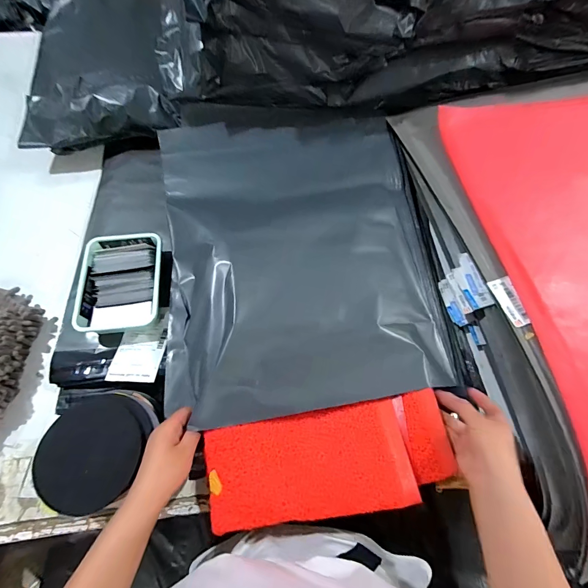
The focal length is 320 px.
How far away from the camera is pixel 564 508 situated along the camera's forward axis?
0.422 meters

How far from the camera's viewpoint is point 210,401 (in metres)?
0.404

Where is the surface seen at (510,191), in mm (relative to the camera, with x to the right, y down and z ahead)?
(366, -173, 543)

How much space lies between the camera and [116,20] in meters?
0.844

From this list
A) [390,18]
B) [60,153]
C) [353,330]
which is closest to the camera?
[353,330]

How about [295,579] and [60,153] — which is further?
[60,153]

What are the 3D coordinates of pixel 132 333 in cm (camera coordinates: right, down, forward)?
(-26.3, 6.5, 52.3)

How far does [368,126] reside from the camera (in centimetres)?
67.6

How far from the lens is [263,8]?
0.518m

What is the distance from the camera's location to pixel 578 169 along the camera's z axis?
1.822 ft

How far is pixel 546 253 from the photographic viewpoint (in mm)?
489

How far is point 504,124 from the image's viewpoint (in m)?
0.588

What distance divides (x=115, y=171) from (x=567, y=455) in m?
0.897

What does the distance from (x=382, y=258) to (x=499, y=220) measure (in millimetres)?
199

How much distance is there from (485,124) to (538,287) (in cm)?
32.7

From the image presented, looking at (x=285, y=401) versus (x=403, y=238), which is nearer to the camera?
(x=285, y=401)

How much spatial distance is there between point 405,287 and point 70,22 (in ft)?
3.343

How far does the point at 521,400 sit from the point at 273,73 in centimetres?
69.4

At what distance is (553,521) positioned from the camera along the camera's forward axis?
0.421m

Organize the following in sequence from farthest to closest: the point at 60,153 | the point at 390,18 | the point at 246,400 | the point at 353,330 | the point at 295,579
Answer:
the point at 60,153 → the point at 390,18 → the point at 353,330 → the point at 246,400 → the point at 295,579

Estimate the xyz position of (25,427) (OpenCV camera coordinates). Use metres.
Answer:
(-0.405, 0.202, 0.485)

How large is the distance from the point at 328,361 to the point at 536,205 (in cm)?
43.4
